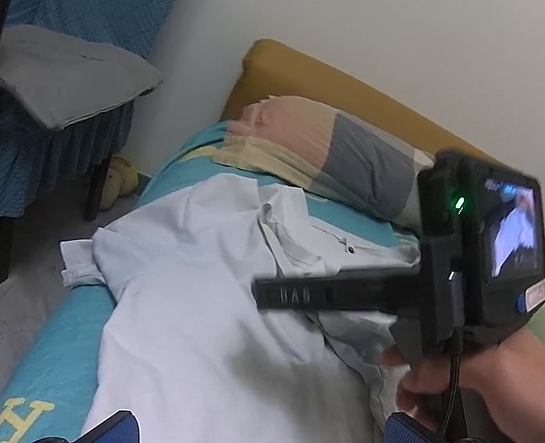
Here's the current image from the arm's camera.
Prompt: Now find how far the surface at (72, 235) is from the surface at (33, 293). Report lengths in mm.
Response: 234

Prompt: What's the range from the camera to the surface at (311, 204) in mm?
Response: 670

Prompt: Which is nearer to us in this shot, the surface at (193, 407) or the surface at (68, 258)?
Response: surface at (193, 407)

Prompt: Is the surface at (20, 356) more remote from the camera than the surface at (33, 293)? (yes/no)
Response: no

